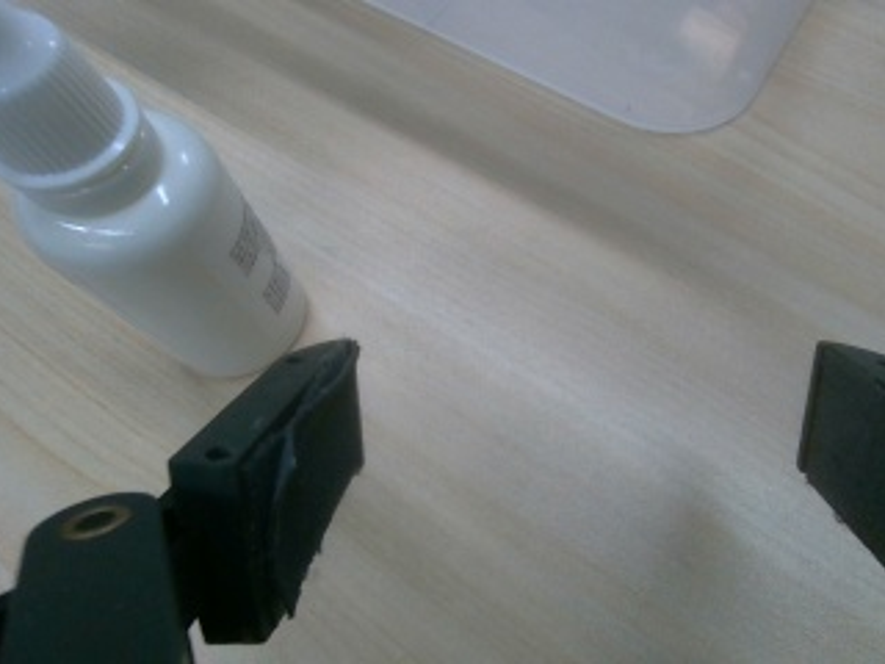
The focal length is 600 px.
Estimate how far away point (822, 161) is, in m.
0.160
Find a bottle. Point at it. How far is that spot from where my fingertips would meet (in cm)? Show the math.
Where the fingertips would meet: pixel (571, 366), depth ≈ 11.2 cm
Bottle: pixel (147, 236), depth ≈ 8.9 cm
Ahead = object depth - fingertip depth = 8.9 - 11.2 = -2.3 cm
Right of the fingertips ≈ -6.5 cm
Down from the fingertips ≈ -2.1 cm
Distance = √(ahead² + right² + down²) = √((-2.3)² + (-6.5)² + (-2.1)²) = 7.2 cm
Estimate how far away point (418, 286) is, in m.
0.143
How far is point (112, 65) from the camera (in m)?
0.169
